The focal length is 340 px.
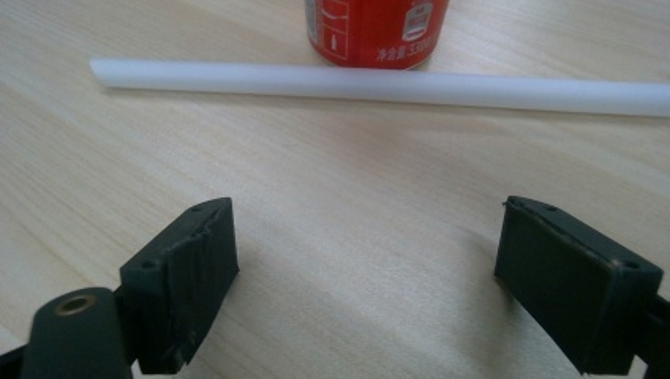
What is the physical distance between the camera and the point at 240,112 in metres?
0.134

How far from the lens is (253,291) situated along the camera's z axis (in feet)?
0.333

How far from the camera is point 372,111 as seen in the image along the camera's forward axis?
0.440 feet

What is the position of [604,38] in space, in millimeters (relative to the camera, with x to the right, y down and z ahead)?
(123, -69, 155)

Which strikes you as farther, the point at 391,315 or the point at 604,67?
the point at 604,67

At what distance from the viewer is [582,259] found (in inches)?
2.47

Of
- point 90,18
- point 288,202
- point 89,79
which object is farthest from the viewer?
point 90,18

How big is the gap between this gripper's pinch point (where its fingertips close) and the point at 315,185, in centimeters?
1.8

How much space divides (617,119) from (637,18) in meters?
0.070

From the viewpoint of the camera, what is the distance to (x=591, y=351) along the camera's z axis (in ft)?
0.203

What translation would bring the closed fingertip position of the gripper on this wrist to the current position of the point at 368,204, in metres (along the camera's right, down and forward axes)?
(0.003, -0.001, 0.003)

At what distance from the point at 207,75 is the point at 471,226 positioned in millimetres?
112

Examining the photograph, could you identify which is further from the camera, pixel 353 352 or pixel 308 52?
pixel 308 52

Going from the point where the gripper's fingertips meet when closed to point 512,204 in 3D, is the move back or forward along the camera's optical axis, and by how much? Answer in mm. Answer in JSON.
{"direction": "back", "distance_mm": 30}

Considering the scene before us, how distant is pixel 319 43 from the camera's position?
140mm

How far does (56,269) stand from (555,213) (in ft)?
0.457

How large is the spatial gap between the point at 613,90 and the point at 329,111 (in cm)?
10.7

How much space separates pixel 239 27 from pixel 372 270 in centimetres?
12.7

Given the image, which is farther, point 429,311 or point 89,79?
point 89,79

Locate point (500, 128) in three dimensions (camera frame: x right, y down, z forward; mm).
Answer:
(63, -23, 130)

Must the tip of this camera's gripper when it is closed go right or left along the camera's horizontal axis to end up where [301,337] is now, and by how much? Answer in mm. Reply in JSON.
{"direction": "left", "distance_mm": 18}

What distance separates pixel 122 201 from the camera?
0.116m

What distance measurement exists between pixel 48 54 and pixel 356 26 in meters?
0.138

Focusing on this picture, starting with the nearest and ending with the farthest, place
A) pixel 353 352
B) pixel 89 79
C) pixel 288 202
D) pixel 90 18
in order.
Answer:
pixel 353 352 → pixel 288 202 → pixel 89 79 → pixel 90 18

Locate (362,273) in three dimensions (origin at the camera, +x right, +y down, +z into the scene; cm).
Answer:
(0.9, 2.6, 10.4)

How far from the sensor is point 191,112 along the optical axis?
0.134 metres

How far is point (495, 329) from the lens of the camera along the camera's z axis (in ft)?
0.316
